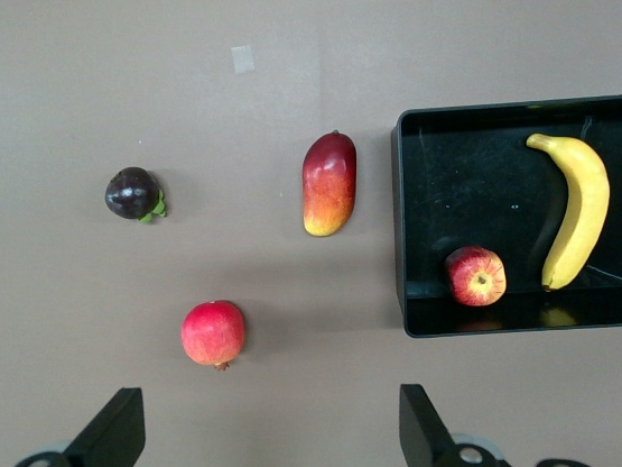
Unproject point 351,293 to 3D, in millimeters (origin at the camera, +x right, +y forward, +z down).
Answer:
(52, 569, 78)

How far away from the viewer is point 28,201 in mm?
551

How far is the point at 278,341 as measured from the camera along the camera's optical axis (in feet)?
1.91

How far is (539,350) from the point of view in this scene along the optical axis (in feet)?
1.91

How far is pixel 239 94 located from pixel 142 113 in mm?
122

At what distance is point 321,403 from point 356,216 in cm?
26.4

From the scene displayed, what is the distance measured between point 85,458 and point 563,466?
11.7cm

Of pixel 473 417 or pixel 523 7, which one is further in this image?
pixel 473 417

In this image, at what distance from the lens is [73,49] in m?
0.52

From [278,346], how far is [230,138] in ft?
0.91

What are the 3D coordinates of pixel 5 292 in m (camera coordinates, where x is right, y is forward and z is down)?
(-0.415, 0.575, 0.080)

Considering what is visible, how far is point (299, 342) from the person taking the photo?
1.911 ft

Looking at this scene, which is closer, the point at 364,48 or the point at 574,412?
the point at 364,48

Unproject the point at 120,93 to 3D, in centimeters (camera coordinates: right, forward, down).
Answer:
(-23.4, 52.5, -17.1)

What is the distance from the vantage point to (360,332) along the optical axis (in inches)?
22.80

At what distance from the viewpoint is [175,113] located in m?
0.53

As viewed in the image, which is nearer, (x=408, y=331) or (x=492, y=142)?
(x=408, y=331)

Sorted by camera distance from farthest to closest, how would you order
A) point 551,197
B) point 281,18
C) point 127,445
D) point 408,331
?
point 551,197 → point 281,18 → point 408,331 → point 127,445

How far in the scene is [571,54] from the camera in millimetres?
513

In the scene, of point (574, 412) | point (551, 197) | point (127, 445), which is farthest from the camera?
point (574, 412)

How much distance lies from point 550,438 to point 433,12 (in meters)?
0.58

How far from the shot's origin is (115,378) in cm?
59.6

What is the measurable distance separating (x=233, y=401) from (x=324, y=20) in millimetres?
506
